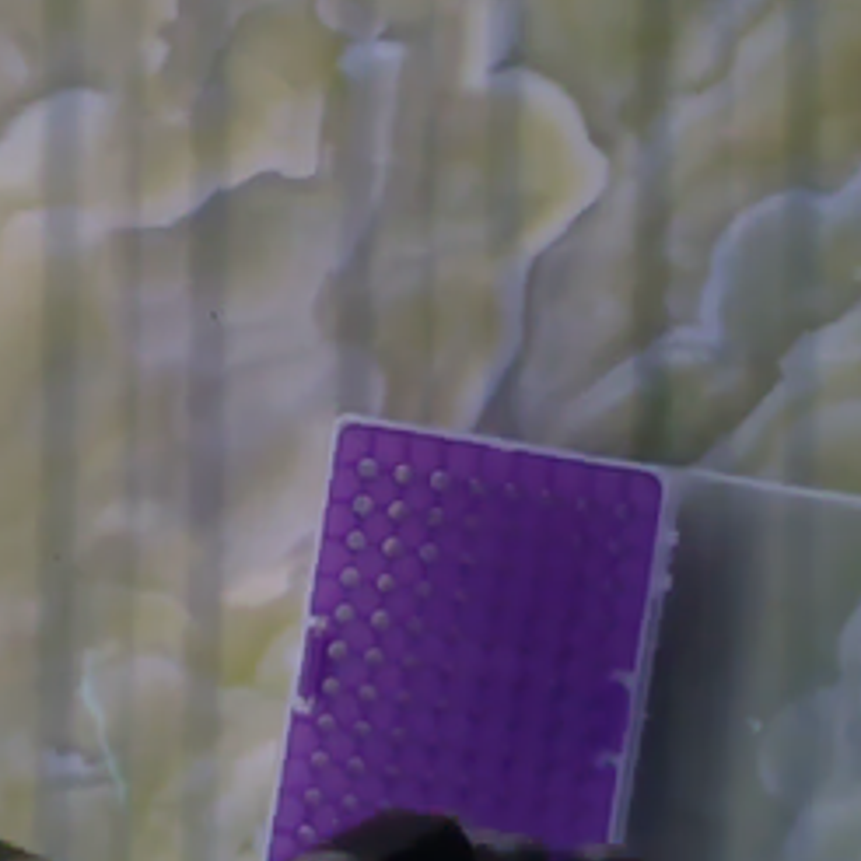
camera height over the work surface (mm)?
The camera is at 422 millimetres.
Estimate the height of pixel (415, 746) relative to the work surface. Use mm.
Its height is 45 millimetres.
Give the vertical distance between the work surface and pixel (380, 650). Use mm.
Its height is 44 millimetres.
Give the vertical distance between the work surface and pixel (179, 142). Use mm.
Its height is 0 millimetres.
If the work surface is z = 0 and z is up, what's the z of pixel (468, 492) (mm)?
It's 45 millimetres up.
